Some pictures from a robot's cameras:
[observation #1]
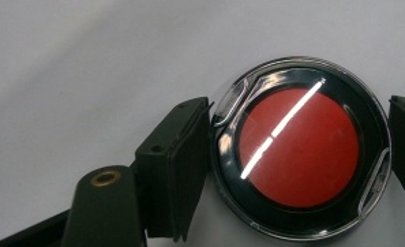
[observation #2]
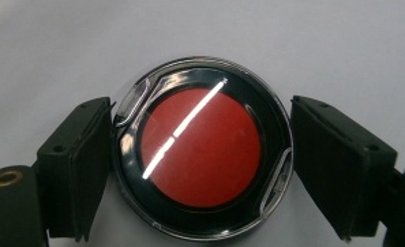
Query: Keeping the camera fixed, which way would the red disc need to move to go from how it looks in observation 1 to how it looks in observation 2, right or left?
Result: left
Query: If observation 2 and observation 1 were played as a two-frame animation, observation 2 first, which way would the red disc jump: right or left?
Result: right
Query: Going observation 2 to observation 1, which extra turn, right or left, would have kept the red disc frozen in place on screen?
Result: right
